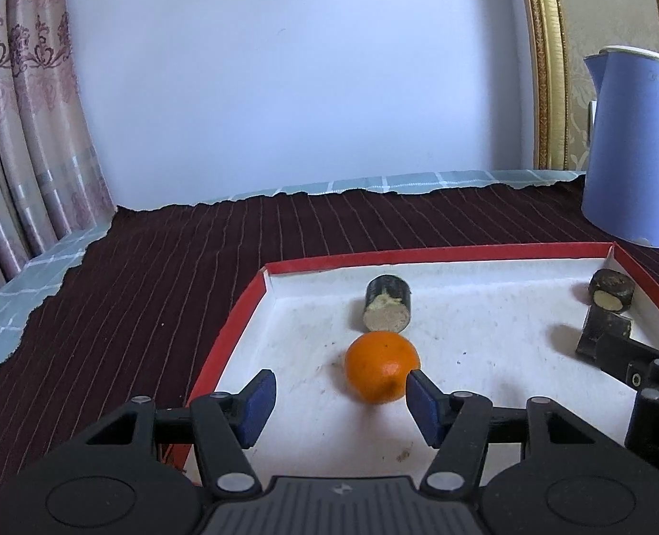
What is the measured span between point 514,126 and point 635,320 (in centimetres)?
64.7

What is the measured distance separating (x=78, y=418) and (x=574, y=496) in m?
0.301

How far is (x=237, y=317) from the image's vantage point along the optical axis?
0.244m

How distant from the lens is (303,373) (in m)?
0.229

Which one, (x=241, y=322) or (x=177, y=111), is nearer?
(x=241, y=322)

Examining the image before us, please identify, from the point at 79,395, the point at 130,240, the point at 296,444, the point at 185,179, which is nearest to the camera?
the point at 296,444

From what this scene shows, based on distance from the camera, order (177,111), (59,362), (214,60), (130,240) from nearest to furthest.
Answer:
(59,362) < (130,240) < (214,60) < (177,111)

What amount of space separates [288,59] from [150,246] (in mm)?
548

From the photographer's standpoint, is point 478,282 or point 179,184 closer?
point 478,282

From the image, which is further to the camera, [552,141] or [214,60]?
[214,60]

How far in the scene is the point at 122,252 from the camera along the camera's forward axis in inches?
18.96

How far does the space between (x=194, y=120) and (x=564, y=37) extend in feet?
2.935

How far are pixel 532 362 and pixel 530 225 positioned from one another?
0.764 feet

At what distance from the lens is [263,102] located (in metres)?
0.800

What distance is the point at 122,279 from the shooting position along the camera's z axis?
15.79 inches

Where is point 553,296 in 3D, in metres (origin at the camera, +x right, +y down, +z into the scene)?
(0.182, 0.021, 0.250)

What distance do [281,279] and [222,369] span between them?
10.1 cm

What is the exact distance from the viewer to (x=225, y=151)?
880 millimetres

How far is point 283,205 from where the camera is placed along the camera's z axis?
0.523m

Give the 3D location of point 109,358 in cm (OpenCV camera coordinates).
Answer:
(-19.8, 7.7, 26.9)

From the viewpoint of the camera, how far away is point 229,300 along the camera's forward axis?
0.323 meters

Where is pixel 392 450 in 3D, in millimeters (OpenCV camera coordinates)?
(33, 96, 169)

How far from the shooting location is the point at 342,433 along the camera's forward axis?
184 mm
